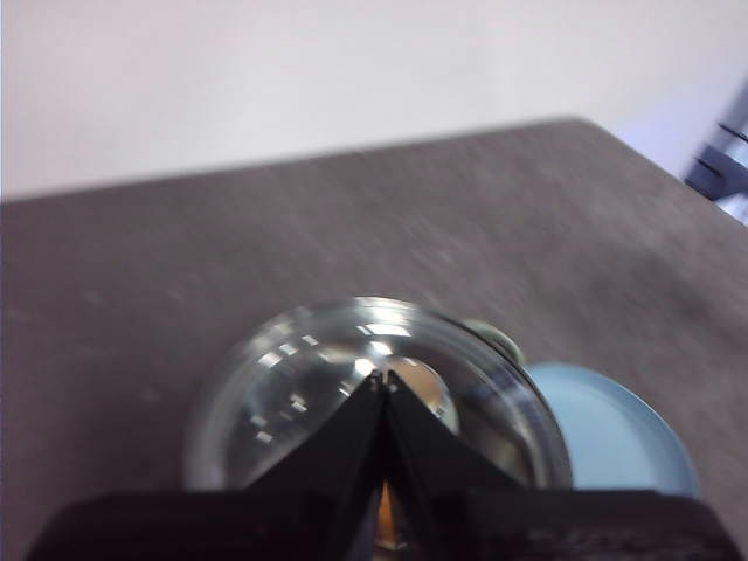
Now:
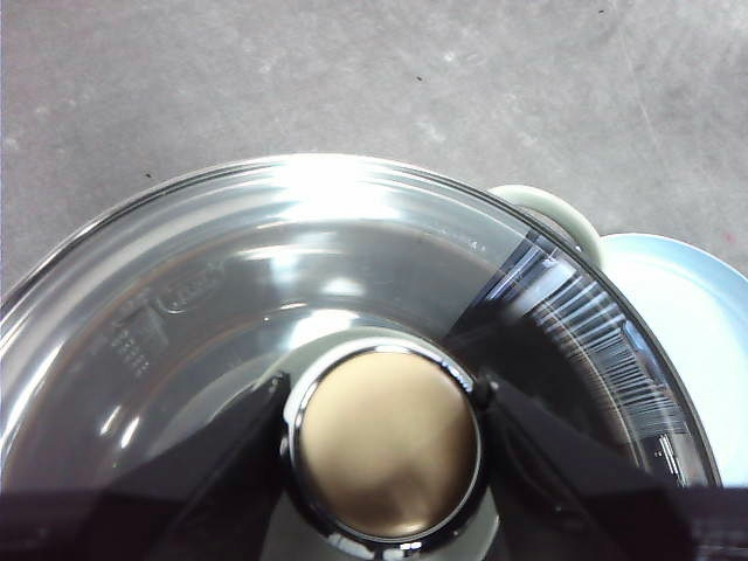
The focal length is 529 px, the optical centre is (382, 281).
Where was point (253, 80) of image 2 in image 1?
[322, 265]
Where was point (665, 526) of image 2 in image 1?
on the gripper
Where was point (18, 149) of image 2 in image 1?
[180, 298]
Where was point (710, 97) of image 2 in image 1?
[625, 289]
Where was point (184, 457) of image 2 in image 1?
on the gripper
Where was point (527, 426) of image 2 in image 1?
on the gripper
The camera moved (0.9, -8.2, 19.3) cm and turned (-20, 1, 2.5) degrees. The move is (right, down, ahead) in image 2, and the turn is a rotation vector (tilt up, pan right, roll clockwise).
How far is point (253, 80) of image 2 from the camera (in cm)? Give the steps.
Same point in image 1: (322, 265)
Lens distortion: small
Without the rotation = (322, 265) rotated by (20, -1, -2.5) degrees = (303, 73)
Disparity in x = 303 - 253 = 50 px
Pixels from centre = 303 - 382 = -79 px
Depth = (focal length · move right - pixels from centre · move ahead) / disparity = (529 · 0.9 - (-79) · 19.3) / 50 = (476.1 - (-1524.7)) / 50 = 2000.8 / 50 = 40.0 cm
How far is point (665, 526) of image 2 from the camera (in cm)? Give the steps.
Same point in image 1: it moves with the camera, so can't triangulate
Estimated depth ≈ 6.1 cm
